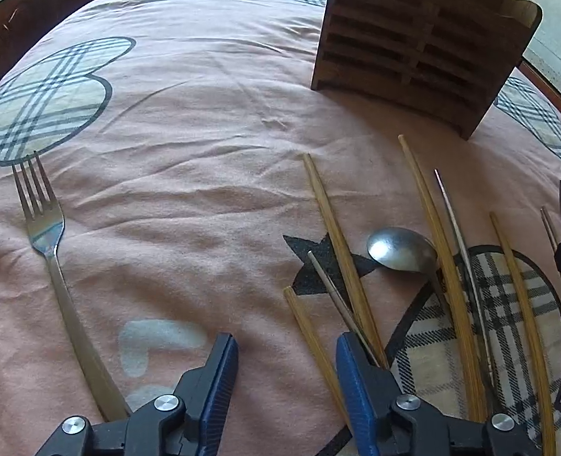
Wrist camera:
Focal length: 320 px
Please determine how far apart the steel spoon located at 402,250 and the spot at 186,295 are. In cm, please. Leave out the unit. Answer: 10.6
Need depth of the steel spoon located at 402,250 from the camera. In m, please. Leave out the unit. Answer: 0.155
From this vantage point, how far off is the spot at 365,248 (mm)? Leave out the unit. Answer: 156
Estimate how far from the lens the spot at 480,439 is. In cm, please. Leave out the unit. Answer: 5.8
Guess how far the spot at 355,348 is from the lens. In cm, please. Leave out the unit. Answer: 10.3
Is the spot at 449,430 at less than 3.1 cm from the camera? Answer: No
